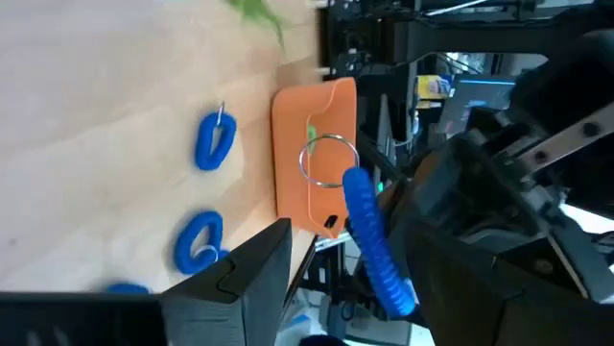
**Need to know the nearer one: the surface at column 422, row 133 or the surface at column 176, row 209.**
the surface at column 176, row 209

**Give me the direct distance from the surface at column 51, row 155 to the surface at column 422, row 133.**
1410 mm

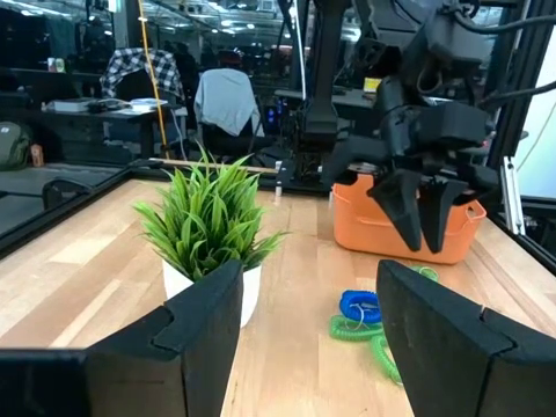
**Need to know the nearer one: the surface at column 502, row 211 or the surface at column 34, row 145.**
the surface at column 502, row 211

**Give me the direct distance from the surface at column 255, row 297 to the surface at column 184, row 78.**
1364 mm

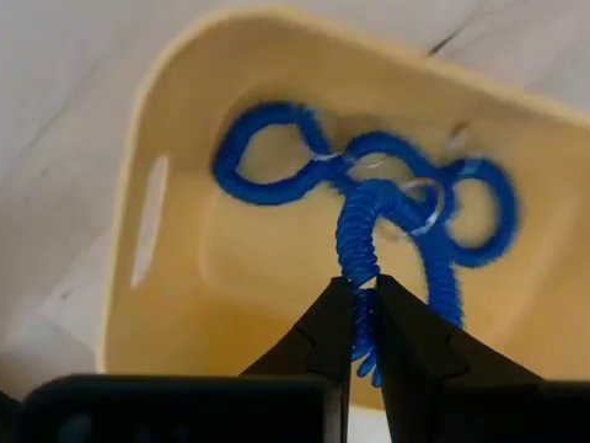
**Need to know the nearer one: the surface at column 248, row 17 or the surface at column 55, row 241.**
the surface at column 248, row 17

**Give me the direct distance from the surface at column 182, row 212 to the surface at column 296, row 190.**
53 mm

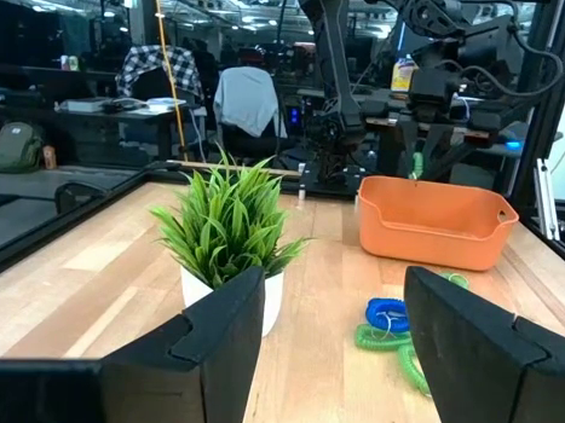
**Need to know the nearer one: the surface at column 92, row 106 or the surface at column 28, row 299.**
the surface at column 28, row 299

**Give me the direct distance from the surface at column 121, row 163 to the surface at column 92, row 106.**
1307 mm

